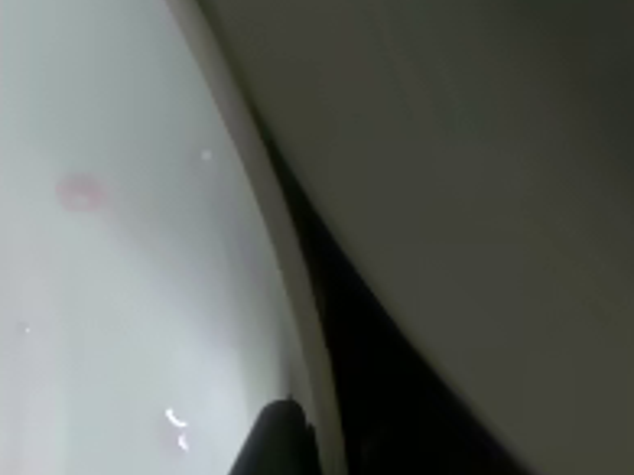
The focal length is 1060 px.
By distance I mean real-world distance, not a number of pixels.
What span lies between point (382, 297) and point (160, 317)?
24 millimetres

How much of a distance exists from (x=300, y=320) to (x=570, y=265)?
0.02 meters

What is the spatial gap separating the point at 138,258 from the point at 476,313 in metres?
0.03

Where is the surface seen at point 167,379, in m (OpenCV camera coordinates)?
(-0.014, 0.013, 0.104)

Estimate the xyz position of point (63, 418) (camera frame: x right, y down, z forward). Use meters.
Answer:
(-0.026, 0.018, 0.110)

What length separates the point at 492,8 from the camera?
7.8cm

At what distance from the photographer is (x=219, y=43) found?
0.273 feet

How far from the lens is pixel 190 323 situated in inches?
3.94

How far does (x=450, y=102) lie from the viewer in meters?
0.08

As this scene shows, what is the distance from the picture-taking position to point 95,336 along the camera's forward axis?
10.5 centimetres

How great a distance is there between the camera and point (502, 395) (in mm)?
88

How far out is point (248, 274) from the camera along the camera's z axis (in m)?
0.10

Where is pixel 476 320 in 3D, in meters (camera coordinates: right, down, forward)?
(0.013, 0.006, 0.086)

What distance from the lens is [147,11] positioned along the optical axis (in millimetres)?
88

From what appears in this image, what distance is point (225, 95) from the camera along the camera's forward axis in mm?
86

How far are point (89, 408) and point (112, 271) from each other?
0.02 metres

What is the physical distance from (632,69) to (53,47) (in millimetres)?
50
